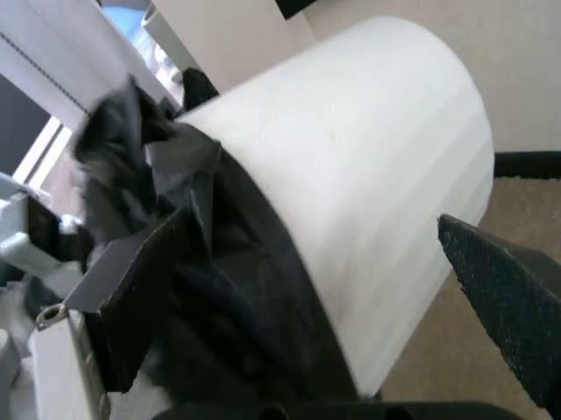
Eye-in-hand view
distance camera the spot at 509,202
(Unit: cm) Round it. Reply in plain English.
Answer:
The distance between the lens and the spot at 509,202 is 55 cm.
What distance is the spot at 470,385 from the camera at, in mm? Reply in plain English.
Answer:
The distance between the lens and the spot at 470,385 is 480 mm.
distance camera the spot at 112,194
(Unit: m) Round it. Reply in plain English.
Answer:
Looking through the camera, the spot at 112,194 is about 0.14 m away.
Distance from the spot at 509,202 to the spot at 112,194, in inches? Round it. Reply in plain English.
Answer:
The 3D distance between the spot at 112,194 and the spot at 509,202 comes to 27 in.
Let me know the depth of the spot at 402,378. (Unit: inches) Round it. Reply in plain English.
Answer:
From the lens, the spot at 402,378 is about 21 in away.
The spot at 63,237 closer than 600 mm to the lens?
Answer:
Yes.
